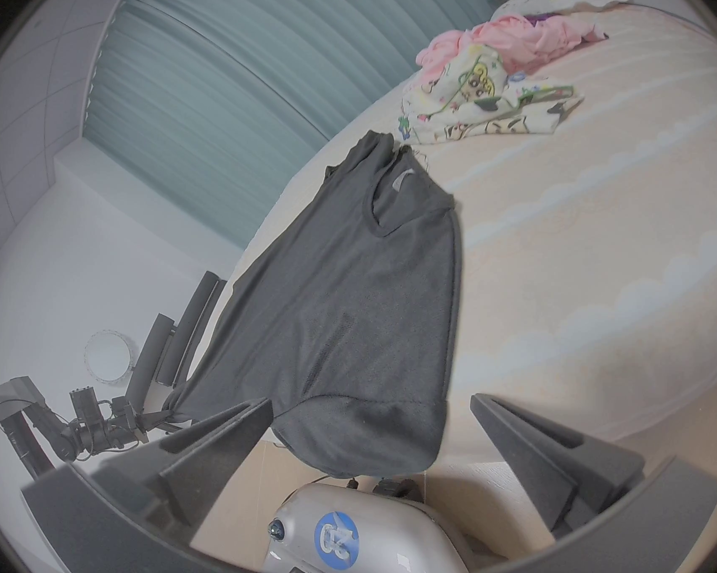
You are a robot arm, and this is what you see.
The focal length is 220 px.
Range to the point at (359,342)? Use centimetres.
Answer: ~14.9 cm.
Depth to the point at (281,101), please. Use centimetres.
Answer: ~124.3 cm.
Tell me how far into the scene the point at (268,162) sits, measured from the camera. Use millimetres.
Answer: ~1639 mm.
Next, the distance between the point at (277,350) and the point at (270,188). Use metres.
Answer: ~2.023 m.
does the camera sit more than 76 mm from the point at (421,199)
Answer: Yes.
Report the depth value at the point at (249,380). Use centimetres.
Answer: ~23.4 cm.
